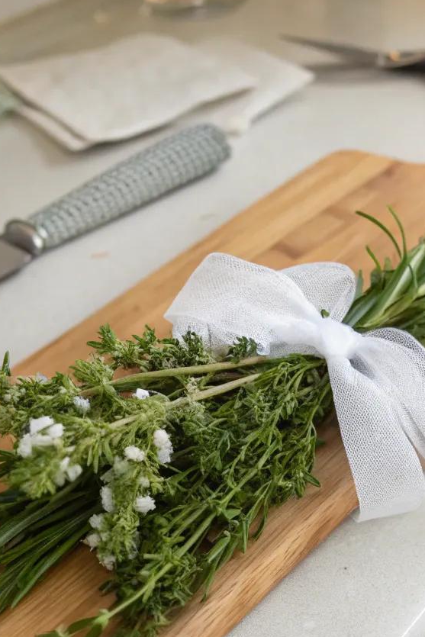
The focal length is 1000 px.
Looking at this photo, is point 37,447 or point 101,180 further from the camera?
point 101,180

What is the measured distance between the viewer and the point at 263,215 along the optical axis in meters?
0.70

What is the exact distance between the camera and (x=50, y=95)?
908 millimetres

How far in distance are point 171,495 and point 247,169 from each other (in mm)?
426

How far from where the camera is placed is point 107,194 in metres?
0.74

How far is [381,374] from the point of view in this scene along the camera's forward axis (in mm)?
496

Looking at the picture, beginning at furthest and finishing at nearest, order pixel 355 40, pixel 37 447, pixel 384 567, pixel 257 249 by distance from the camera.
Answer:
pixel 355 40 → pixel 257 249 → pixel 384 567 → pixel 37 447

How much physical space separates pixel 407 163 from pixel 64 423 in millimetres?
404

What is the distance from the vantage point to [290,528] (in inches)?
18.4

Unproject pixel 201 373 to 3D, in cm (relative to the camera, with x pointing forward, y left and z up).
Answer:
(49, 1, -3)

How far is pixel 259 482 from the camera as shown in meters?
0.47

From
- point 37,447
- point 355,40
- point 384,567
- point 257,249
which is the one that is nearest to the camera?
point 37,447

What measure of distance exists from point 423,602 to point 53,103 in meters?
0.60

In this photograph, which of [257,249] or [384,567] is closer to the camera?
[384,567]

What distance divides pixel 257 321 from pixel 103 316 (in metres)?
0.16

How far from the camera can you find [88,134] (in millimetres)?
856

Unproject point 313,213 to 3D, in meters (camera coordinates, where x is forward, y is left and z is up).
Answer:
(0.69, -0.07, 0.07)

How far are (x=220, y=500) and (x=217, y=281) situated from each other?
5.2 inches

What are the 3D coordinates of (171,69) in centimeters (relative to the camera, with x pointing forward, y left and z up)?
(93, 4, 23)

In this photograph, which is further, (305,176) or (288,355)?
(305,176)

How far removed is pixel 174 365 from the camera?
49 cm

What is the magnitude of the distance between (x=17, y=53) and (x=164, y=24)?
184 millimetres

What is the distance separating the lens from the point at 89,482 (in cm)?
47
